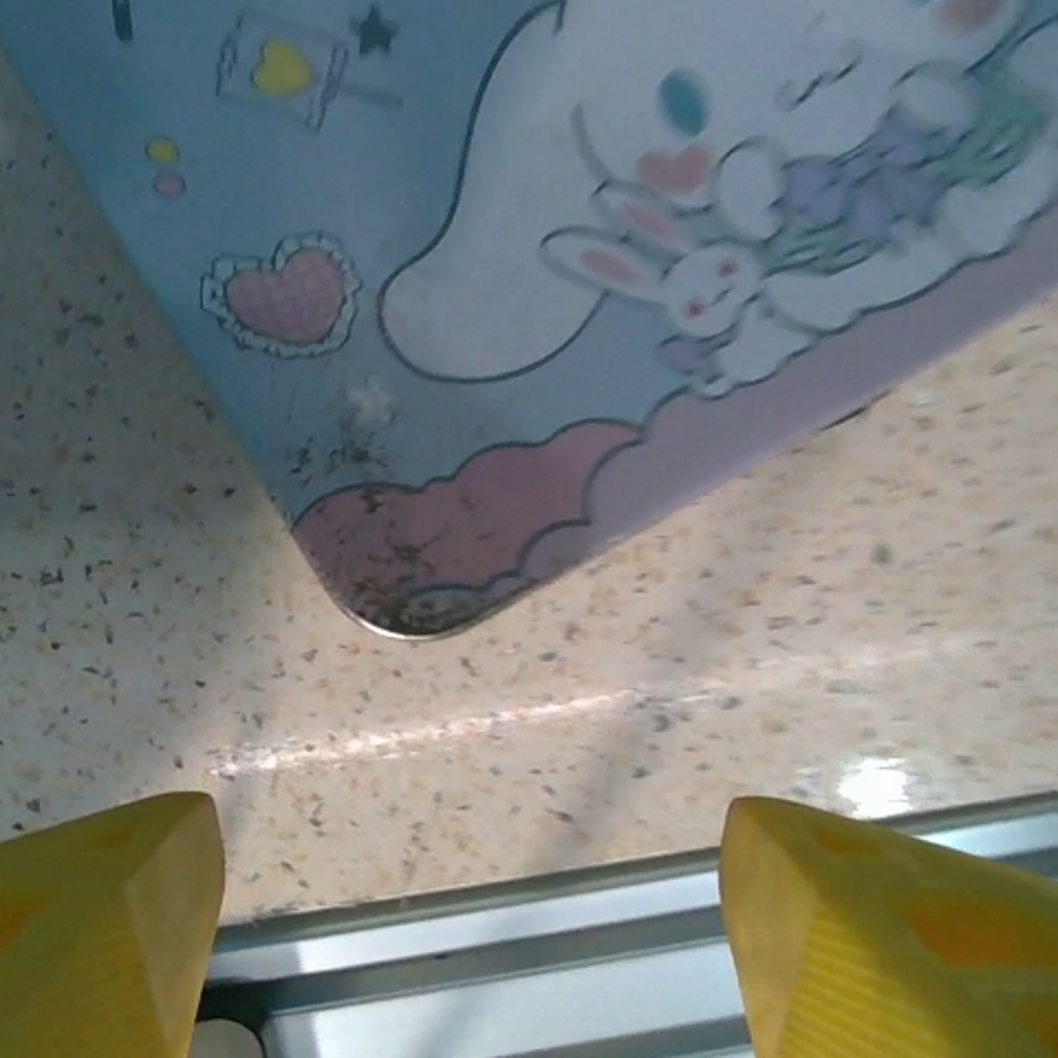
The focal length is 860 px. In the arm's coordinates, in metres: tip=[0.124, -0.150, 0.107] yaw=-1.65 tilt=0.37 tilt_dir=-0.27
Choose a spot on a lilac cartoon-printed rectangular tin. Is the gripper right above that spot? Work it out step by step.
Lilac cartoon-printed rectangular tin: at (508, 270)
Going straight down, the gripper lands at: (438, 632)
Error right in the image ≈ 0.007 m
Error up in the image ≈ 0.066 m
Image right, in the arm's axes = (cos(yaw), sin(yaw)) = (cos(-1.65), sin(-1.65)) = (-0.079, -0.997)
Image up, in the arm's axes = (-sin(yaw), cos(yaw)) = (0.997, -0.079)
Move = error right × image right + error up × image up = 0.007 × (-0.079, -0.997) + 0.066 × (0.997, -0.079) = (0.065, -0.012) m
Target = tip + move = (0.124, -0.150) + (0.065, -0.012) = (0.189, -0.162) m
Length of the move = √(0.065² + (-0.012)²) = 0.066 m
Lined up (within 0.02 m)? 0.066 ≥ 0.02, so no
